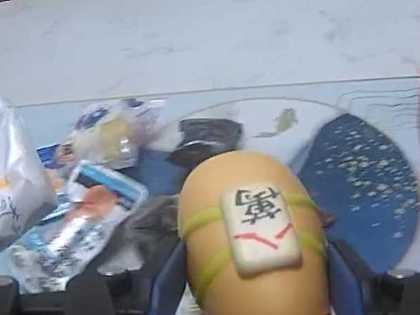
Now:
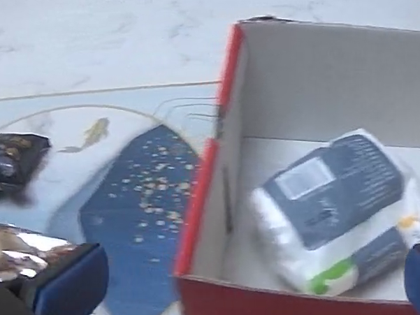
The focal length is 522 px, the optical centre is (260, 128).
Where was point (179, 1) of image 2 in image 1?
[326, 11]
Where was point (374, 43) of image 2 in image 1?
out of view
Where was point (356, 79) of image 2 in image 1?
out of view
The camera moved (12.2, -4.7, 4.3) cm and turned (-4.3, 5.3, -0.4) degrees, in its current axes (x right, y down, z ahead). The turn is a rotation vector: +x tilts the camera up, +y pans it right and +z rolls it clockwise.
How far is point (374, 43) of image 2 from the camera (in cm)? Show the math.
In image 1: out of view, so can't triangulate
Depth by eye ≈ 36.3 cm
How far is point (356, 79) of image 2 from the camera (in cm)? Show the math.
In image 1: out of view, so can't triangulate
Depth by eye ≈ 38.4 cm
